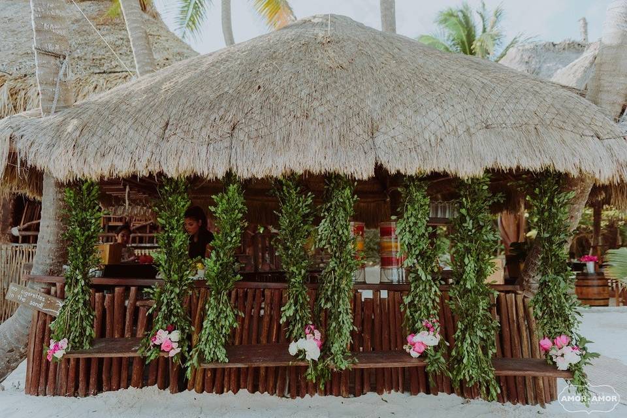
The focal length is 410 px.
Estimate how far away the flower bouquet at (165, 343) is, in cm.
314.5
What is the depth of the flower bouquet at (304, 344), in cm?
312.1
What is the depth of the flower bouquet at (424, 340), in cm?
316.6
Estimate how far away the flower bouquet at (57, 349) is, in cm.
320.3
